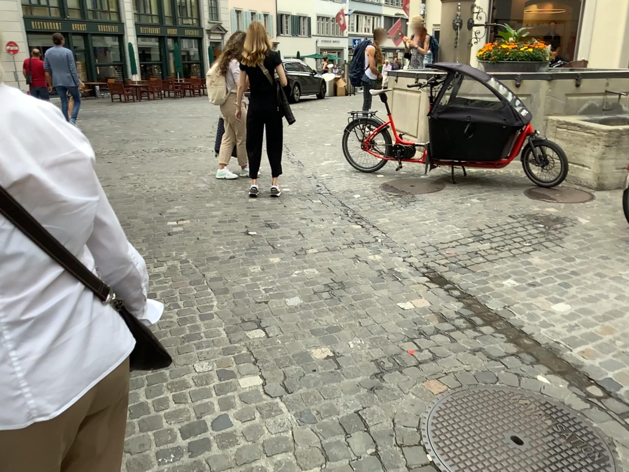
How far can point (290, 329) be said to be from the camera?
113 inches

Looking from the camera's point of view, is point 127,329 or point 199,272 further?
point 199,272

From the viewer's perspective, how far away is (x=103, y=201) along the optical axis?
0.97 m

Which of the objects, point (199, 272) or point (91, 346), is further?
point (199, 272)

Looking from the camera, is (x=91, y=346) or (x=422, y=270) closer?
(x=91, y=346)

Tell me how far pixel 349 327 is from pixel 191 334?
856mm

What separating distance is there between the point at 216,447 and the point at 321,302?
1328mm

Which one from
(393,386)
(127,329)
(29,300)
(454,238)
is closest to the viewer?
(29,300)

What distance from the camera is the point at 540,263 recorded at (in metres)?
3.66

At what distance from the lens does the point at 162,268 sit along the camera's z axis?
367 cm

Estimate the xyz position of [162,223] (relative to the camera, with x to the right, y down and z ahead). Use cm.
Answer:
(-131, -11, 464)

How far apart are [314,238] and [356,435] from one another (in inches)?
93.1

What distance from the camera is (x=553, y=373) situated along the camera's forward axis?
2.46m

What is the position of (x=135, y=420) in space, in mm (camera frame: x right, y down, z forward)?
(-714, 755, 2143)

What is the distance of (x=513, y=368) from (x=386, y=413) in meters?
0.74

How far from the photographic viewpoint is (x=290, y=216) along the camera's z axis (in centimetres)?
485

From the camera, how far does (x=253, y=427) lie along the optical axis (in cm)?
210

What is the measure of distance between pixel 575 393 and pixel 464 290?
3.58 ft

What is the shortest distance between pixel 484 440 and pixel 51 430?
166 cm

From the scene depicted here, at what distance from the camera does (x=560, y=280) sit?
3.40 metres

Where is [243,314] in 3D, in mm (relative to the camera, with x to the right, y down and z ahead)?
(-382, 454, 3025)

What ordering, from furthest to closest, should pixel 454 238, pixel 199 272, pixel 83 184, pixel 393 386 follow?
pixel 454 238 → pixel 199 272 → pixel 393 386 → pixel 83 184

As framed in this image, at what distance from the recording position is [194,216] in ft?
15.8
